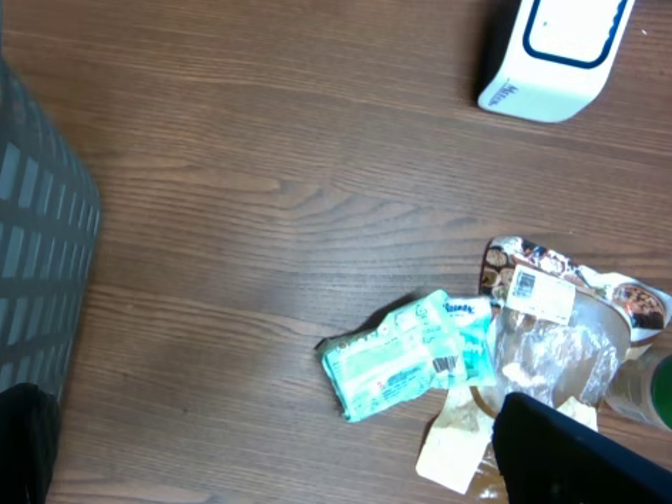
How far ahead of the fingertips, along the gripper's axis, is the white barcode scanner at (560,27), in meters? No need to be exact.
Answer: 0.35 m.
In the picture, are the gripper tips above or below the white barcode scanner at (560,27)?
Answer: Below.
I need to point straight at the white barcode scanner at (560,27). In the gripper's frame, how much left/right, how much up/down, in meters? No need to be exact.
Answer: Right by 0.24 m; up by 0.07 m.
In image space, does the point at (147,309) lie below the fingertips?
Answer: No.
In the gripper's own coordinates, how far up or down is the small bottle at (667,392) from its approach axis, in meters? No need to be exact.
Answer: Down by 0.18 m.
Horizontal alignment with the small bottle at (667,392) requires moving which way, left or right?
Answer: Right.
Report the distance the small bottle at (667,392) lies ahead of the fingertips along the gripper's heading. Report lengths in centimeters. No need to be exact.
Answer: 20 cm.
